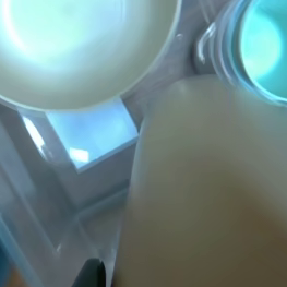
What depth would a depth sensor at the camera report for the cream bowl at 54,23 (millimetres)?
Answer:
300 mm
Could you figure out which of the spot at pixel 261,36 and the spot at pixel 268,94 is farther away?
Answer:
the spot at pixel 261,36
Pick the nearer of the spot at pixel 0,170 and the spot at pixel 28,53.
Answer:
the spot at pixel 0,170
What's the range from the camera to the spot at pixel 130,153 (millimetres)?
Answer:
356 mm
